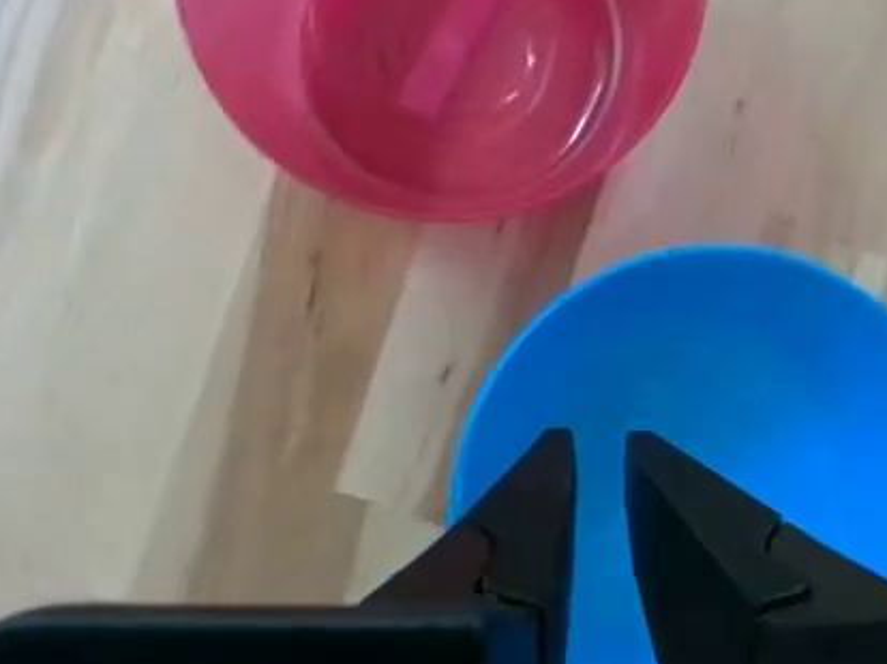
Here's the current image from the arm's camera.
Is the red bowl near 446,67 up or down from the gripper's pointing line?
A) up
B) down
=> A) up
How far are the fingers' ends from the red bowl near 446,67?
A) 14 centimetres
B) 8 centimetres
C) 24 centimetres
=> A) 14 centimetres
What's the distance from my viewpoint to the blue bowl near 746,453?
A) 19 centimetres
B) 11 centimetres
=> A) 19 centimetres
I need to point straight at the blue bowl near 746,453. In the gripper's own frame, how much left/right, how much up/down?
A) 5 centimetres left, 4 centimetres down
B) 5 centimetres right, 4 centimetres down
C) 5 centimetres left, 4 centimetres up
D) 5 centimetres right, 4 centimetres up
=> B) 5 centimetres right, 4 centimetres down
